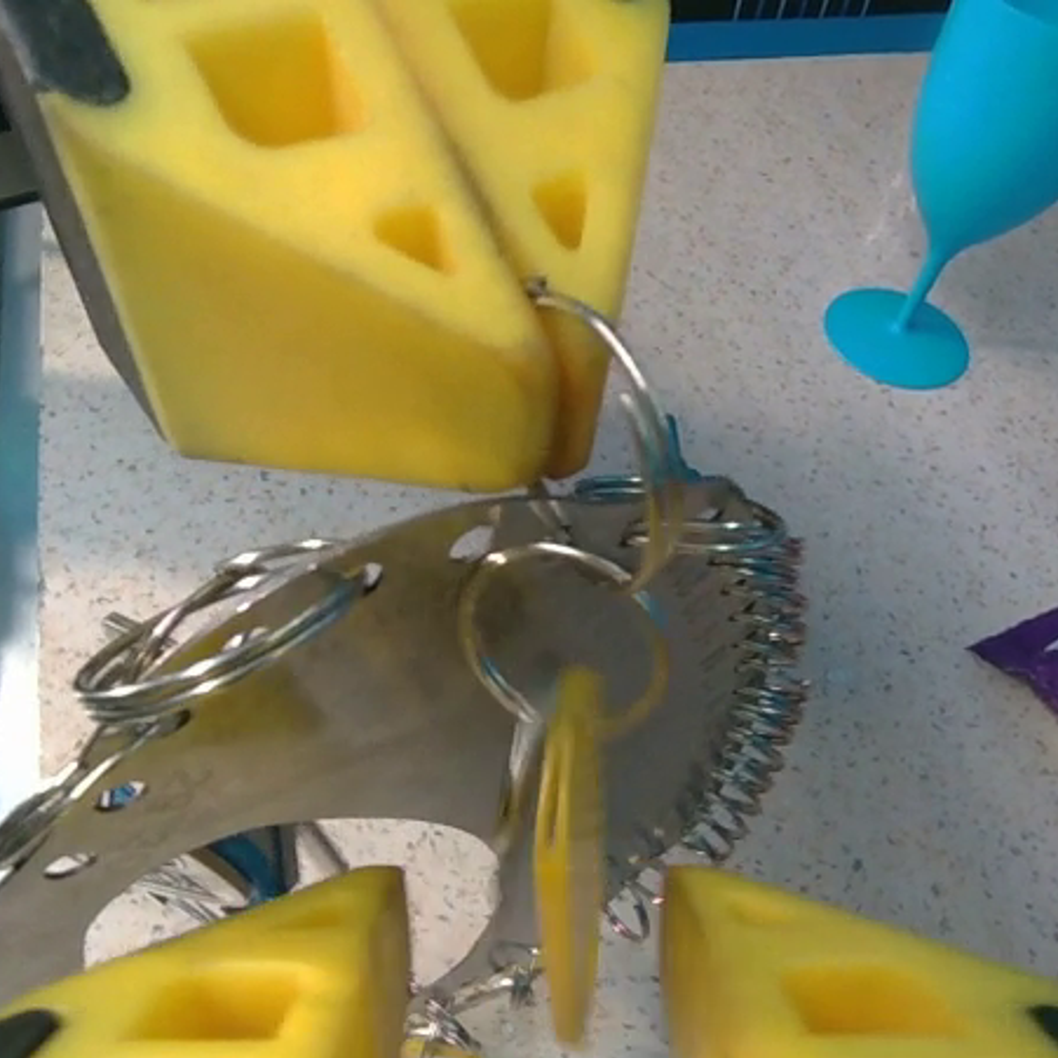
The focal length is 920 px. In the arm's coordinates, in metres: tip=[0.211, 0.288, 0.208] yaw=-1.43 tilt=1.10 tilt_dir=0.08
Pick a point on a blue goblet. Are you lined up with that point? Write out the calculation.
Blue goblet: pixel (1038, 83)
Going straight down, the gripper lands: below the picture
Error right in the picture: about 0.189 m
Error up in the picture: about 0.305 m
Picture right, in the arm's axes = (cos(yaw), sin(yaw)) = (cos(-1.43), sin(-1.43)) = (0.140, -0.990)
Picture up, in the arm's axes = (-sin(yaw), cos(yaw)) = (0.990, 0.140)
Move = error right * picture right + error up * picture up = 0.189 * (0.140, -0.990) + 0.305 * (0.990, 0.140) = (0.328, -0.144) m
Goal = tip + move = (0.211, 0.288) + (0.328, -0.144) = (0.539, 0.144) m
Length of the move = sqrt(0.328^2 + (-0.144)^2) = 0.358 m
Lined up (within 0.02 m)? 0.358 >= 0.02, so no
